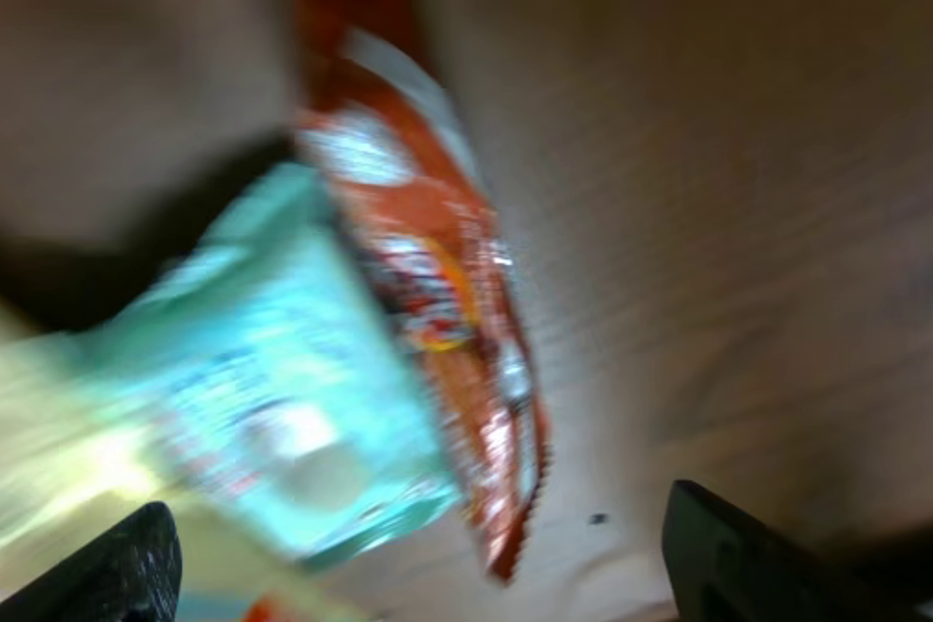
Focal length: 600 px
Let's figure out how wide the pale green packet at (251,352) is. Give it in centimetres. 6.5 cm.
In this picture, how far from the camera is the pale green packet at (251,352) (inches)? 5.4 in.
